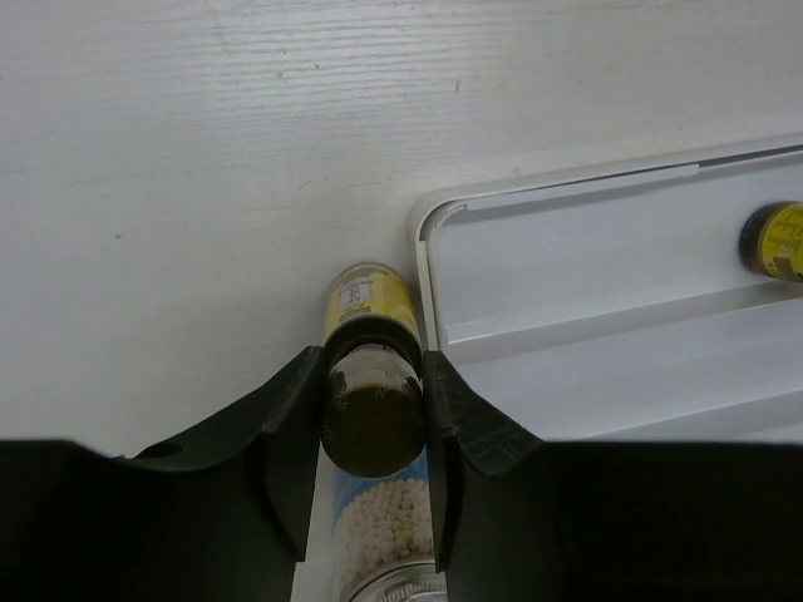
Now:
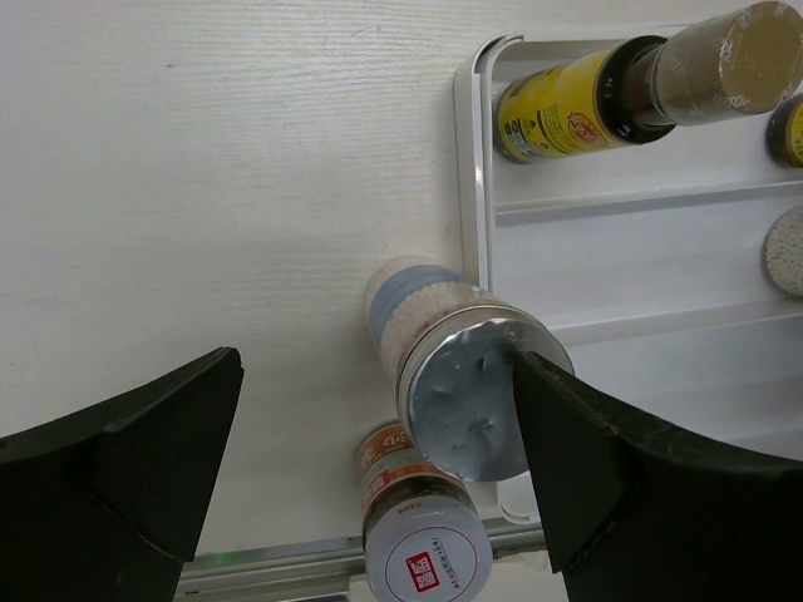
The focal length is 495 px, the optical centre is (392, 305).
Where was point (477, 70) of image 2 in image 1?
[422, 238]
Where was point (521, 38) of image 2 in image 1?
[464, 206]
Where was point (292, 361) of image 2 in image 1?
hidden
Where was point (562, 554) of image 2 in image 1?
on the gripper
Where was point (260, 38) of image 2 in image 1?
[206, 202]
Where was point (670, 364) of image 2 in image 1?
hidden
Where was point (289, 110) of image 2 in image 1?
[242, 267]
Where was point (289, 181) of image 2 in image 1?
[249, 333]
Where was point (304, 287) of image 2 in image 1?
hidden
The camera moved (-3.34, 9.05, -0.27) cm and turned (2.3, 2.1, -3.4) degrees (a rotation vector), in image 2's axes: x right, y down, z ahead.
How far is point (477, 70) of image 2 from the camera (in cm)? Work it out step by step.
Same point in image 1: (422, 238)
Lens distortion: small
With the camera's turn undone = (422, 238) rotated by (-2.3, -2.1, 3.4) degrees = (407, 260)
Shift in y = 260 − 70 = 190 px
Pixels from centre = 260 − 305 = -45 px
Depth = (focal length × move down − pixels from centre × move ahead) / shift = (495 × 9.05 − (-45) × (-0.27)) / 190 = (4479.75 − 12.15) / 190 = 4467.6 / 190 = 23.5 cm
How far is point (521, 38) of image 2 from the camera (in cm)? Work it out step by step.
Same point in image 1: (464, 206)
Lens distortion: small
With the camera's turn undone = (464, 206) rotated by (-2.3, -2.1, 3.4) degrees = (450, 231)
Shift in y = 231 − 38 = 193 px
Pixels from centre = 231 − 305 = -74 px
Depth = (focal length × move down − pixels from centre × move ahead) / shift = (495 × 9.05 − (-74) × (-0.27)) / 193 = (4479.75 − 19.98) / 193 = 4459.77 / 193 = 23.1 cm
